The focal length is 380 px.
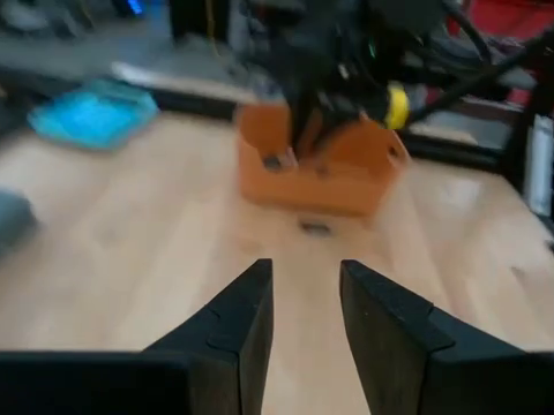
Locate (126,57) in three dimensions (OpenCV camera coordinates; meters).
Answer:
(-1.462, -1.461, 3.627)

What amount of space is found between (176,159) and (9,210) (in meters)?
0.226

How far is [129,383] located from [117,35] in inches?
196.63

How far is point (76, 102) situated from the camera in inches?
22.25

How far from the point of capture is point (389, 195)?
1.732 feet

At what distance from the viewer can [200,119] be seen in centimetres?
64.1

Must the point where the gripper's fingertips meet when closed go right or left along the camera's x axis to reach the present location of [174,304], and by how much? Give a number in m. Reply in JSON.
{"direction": "left", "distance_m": 0.098}

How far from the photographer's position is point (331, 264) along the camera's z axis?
1.284 ft

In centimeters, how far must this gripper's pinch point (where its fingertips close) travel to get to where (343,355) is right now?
22.1

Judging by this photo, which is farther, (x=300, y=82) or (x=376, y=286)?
(x=300, y=82)

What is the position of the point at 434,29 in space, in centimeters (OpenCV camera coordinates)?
(13.0, -14.7, 30.7)

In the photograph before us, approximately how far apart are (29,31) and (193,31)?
1.653 metres

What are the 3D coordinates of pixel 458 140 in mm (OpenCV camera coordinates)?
(352, -131, 720)

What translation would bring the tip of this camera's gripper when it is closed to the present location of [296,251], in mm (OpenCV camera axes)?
(10, 27, 289)

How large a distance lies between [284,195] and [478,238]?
10.01 inches

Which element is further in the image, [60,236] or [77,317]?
[60,236]

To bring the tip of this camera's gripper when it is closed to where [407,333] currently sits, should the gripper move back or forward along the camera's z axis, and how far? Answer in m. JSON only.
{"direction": "back", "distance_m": 0.044}

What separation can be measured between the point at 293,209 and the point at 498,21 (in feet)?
7.479

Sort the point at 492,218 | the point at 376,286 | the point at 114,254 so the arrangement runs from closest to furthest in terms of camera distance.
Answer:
1. the point at 376,286
2. the point at 114,254
3. the point at 492,218

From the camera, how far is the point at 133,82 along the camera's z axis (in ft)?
2.264

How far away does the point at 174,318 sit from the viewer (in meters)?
0.307

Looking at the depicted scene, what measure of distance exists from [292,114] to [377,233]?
173 millimetres

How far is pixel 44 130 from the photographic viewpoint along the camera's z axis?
496 millimetres

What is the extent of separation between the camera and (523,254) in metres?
0.457

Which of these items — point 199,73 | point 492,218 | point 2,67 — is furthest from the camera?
point 199,73

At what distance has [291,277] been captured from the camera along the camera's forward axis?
36.6cm

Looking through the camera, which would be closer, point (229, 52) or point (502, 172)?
point (502, 172)
